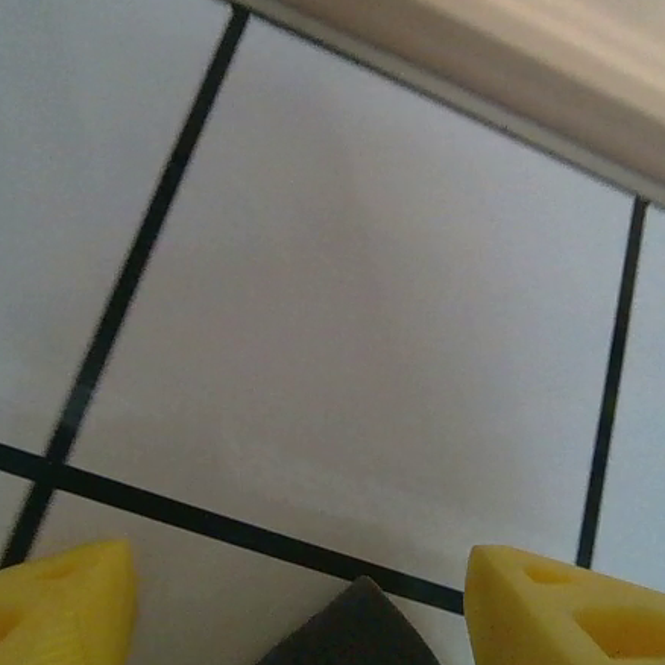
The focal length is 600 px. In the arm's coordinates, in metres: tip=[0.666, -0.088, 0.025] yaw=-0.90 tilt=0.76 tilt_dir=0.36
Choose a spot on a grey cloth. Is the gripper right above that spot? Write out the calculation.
Grey cloth: pixel (357, 661)
Spot straight below the gripper: (286, 568)
Offset right in the image ≈ 0.009 m
Offset up in the image ≈ -0.013 m
Image right, in the arm's axes = (cos(yaw), sin(yaw)) = (cos(-0.90), sin(-0.90)) = (0.622, -0.783)
Image up, in the arm's axes = (-sin(yaw), cos(yaw)) = (0.783, 0.622)
Move = offset right × image right + offset up × image up = 0.009 × (0.622, -0.783) + (-0.013) × (0.783, 0.622) = (-0.005, -0.015) m
Target = tip + move = (0.666, -0.088) + (-0.005, -0.015) = (0.661, -0.103) m
Length of the move = √((-0.005)² + (-0.015)²) = 0.016 m
Lined up (within 0.02 m)? 0.016 < 0.02, so yes
